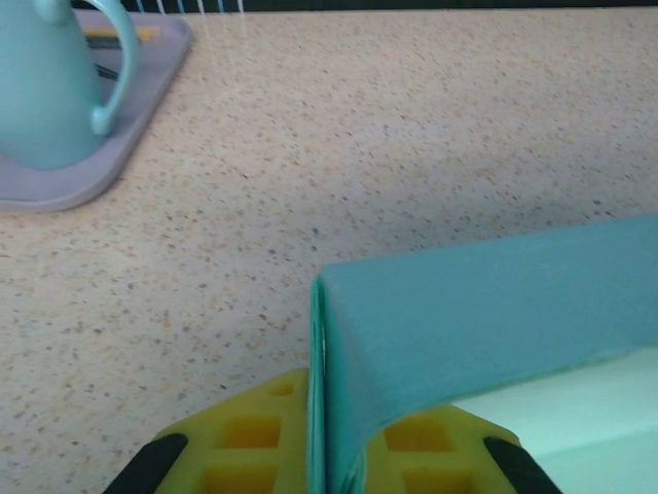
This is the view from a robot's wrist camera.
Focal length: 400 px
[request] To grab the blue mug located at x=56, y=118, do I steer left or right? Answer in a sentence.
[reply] To center on the blue mug located at x=56, y=118, the arm must translate left.
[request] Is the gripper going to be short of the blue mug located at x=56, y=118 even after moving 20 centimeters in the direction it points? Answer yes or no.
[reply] No.
